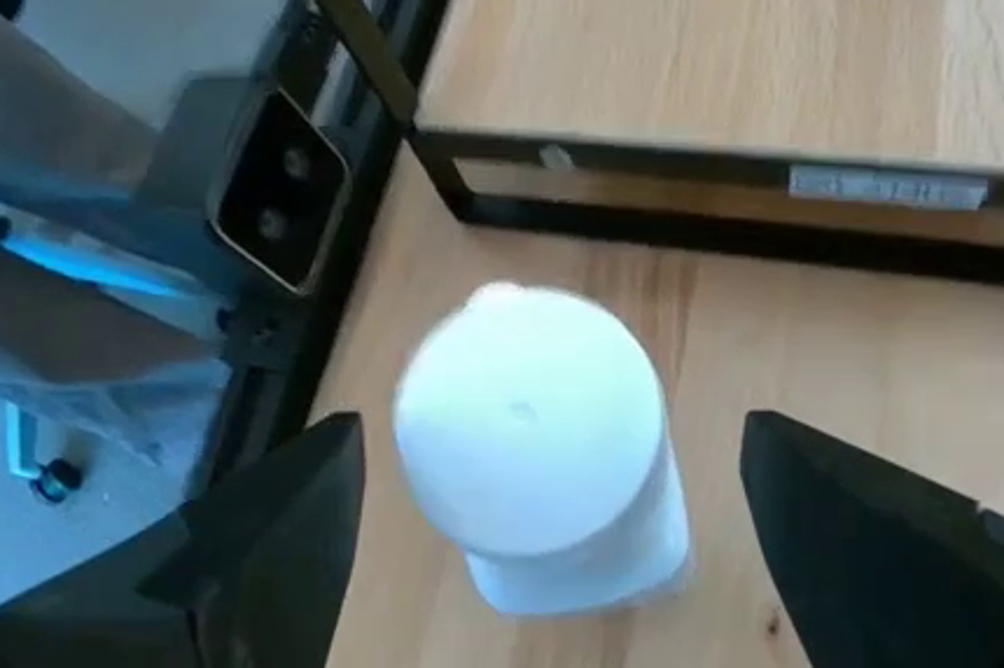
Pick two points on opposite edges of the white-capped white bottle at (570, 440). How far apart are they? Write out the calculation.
Actual span: about 3.6 cm
Endpoints: (404, 475), (665, 421)
Span in pixels = sqrt((665 - 404)^2 + (475 - 421)^2) = 267 px
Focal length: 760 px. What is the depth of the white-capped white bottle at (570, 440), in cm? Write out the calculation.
Depth = focal length * actual span / span in pixels = 760 * 3.6 / 267 = 10.2 cm
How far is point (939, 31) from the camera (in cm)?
15.3
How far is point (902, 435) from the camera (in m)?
0.169
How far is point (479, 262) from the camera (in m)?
0.213
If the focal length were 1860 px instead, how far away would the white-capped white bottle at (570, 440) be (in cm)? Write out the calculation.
Depth = focal length * actual span / span in pixels = 1860 * 3.6 / 267 = 25.1 cm
